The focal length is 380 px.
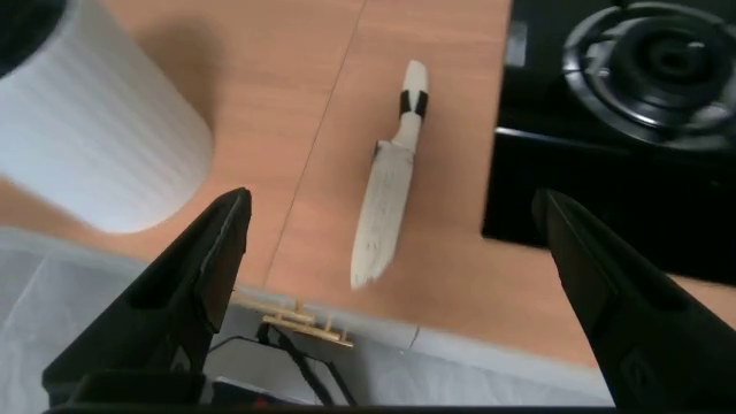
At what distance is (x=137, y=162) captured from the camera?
12.41 inches

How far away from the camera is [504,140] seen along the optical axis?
0.417 m

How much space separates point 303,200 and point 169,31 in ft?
1.072

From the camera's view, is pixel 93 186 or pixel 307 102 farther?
pixel 307 102

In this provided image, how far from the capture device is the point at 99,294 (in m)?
1.215

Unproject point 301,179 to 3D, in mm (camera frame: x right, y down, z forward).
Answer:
(-69, -28, 410)

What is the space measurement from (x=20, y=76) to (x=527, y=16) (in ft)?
1.721

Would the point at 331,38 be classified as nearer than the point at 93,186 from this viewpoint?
No

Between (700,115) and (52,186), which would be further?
(700,115)

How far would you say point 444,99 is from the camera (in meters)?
0.444

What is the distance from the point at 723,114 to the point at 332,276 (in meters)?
0.456

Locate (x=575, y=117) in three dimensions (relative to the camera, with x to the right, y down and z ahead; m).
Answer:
(0.237, -0.099, 0.423)

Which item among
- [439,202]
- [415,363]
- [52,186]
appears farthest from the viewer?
[415,363]

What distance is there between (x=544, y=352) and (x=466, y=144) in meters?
0.222

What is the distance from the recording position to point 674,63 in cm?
42.2

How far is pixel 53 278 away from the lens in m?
1.244

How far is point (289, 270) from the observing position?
14.57 inches

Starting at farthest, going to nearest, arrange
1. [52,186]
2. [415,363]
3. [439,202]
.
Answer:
[415,363]
[439,202]
[52,186]

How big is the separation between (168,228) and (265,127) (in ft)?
0.501

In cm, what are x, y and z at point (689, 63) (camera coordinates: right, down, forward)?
(36.4, -15.9, 42.0)

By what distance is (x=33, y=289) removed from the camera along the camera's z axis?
123.2 cm

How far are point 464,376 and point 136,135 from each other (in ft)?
3.294

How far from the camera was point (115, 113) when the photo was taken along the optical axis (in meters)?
0.283
